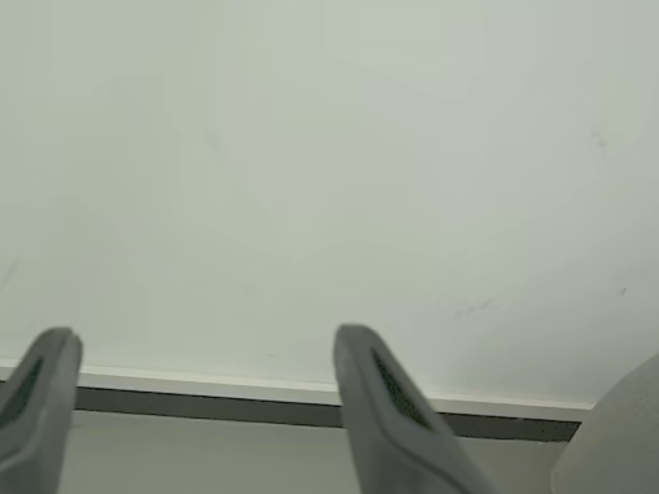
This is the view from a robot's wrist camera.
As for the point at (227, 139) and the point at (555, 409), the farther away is the point at (555, 409).
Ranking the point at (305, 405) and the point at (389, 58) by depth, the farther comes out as the point at (305, 405).
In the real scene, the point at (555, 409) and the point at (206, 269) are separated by 54.5 centimeters, point to point.
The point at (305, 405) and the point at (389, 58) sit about 43.7 centimeters from each other.
